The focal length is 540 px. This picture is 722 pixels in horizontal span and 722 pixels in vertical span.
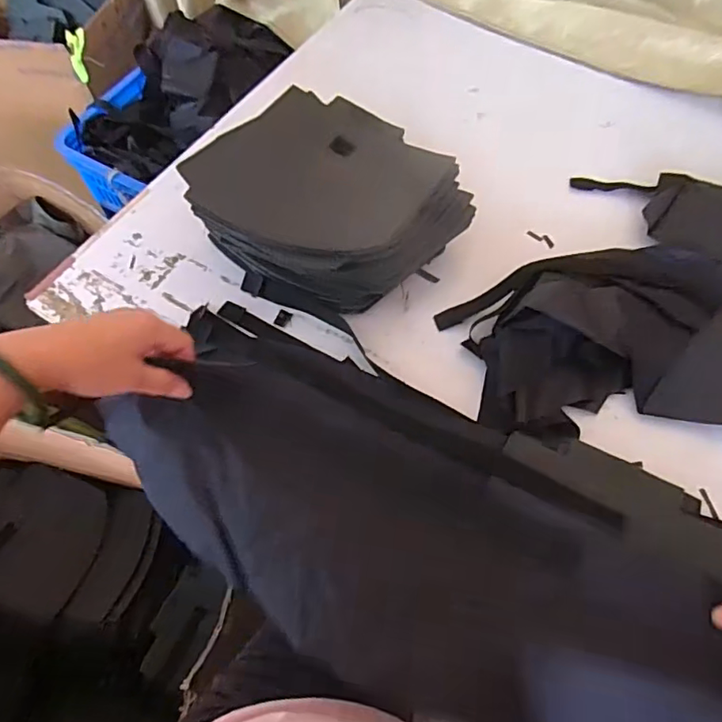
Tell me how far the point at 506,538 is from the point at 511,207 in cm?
39.8

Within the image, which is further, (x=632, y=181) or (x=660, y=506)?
(x=632, y=181)

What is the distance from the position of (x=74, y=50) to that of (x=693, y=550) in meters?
1.348

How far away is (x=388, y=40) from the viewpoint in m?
0.778

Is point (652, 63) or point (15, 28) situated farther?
point (15, 28)

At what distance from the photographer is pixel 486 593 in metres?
0.411

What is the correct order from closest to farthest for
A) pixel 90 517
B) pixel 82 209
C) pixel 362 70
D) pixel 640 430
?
pixel 640 430 → pixel 362 70 → pixel 90 517 → pixel 82 209

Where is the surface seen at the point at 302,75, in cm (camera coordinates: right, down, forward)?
(-7.9, -38.9, 74.2)

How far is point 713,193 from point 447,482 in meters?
0.450

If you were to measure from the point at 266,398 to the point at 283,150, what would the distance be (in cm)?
28.4

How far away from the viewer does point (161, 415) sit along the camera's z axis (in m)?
0.457

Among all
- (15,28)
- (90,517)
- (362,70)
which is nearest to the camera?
(362,70)

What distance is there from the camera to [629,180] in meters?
0.647

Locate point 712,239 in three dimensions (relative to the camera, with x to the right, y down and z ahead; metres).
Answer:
(0.378, -0.130, 0.585)

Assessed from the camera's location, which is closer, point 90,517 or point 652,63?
point 652,63

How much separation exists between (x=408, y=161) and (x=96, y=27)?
960 mm

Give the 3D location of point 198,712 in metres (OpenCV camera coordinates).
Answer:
(-0.141, 0.304, 0.471)

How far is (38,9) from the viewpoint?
1.359 metres

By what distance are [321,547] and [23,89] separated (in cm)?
122.7

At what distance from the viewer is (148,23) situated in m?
1.263

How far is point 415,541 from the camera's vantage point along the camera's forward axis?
42.1 cm

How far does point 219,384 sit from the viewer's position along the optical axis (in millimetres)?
466

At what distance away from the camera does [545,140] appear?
2.300 ft
